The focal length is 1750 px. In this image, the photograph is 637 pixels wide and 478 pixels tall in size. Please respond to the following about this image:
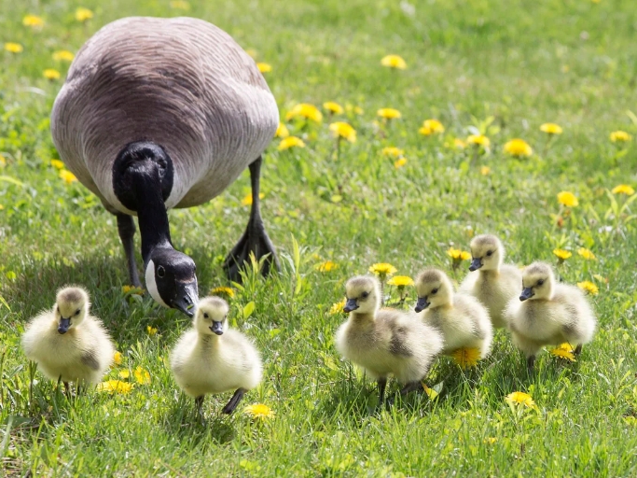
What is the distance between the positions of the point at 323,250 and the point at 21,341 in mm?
3832

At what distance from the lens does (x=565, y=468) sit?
695cm

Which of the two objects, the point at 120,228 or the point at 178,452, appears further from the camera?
the point at 120,228

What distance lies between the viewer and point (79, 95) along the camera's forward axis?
10.4m

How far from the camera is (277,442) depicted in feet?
23.8

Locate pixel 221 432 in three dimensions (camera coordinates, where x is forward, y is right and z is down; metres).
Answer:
(7.52, -0.42, 0.83)

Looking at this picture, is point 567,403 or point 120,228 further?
point 120,228

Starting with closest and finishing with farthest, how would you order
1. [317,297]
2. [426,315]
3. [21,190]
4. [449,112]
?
[426,315], [317,297], [21,190], [449,112]

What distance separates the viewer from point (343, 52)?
19.9 meters

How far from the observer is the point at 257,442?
294 inches

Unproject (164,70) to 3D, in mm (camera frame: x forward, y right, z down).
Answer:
(10328, -909, -994)

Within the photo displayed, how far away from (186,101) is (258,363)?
9.03ft

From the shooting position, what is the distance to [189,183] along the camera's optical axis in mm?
9977

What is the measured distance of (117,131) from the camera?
9781 millimetres

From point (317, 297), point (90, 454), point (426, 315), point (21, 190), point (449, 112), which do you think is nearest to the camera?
point (90, 454)

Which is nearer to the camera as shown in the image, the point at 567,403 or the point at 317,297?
the point at 567,403

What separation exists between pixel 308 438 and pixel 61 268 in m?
3.69

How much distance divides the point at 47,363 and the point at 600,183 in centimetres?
774

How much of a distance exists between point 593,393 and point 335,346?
148 cm

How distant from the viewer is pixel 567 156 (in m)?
15.6

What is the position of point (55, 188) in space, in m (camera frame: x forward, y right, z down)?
(13.18, -1.98, -0.38)

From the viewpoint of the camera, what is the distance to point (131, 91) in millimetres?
10078

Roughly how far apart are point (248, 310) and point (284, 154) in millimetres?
5105
